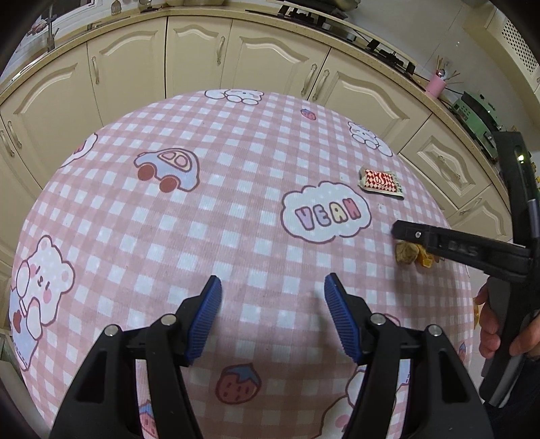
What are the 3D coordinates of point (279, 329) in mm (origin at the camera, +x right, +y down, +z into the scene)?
(5, 67, 123)

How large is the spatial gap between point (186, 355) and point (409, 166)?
877mm

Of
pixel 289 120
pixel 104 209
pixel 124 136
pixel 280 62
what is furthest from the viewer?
pixel 280 62

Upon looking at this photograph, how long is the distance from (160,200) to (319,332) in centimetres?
15.1

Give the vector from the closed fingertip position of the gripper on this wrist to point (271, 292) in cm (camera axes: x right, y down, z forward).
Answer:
(0.0, 1.0, 0.3)

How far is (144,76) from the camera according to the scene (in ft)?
2.29

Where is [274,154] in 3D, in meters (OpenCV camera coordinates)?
(0.002, -0.070, 0.194)

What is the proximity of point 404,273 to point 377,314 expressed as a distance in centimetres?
12.6

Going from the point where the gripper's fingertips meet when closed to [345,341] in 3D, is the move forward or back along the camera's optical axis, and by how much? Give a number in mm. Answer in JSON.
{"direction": "back", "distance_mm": 49}

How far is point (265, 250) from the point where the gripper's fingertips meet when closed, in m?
0.02

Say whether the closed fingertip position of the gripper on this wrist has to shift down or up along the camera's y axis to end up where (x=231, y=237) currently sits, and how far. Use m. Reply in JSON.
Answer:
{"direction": "up", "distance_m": 0.026}

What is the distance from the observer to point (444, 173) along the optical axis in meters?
0.59

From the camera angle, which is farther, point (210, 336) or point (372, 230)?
point (372, 230)

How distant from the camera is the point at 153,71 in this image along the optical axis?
72.4 cm

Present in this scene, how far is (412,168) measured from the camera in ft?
2.17

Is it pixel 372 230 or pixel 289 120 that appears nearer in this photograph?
pixel 372 230

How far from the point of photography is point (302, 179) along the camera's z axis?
18.8 cm

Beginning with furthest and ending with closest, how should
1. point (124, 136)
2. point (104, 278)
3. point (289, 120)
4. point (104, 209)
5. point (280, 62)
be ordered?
point (280, 62) > point (289, 120) > point (124, 136) > point (104, 209) > point (104, 278)

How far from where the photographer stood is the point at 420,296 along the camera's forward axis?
163 mm

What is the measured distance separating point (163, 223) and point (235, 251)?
56 millimetres

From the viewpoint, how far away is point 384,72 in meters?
0.45

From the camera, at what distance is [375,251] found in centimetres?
17.3

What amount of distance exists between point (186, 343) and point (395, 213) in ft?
0.75

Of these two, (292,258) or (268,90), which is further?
(268,90)

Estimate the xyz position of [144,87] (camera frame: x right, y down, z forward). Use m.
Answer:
(-0.668, -0.721, 0.753)

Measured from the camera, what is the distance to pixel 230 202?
158 millimetres

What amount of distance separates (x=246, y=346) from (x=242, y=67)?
2.991ft
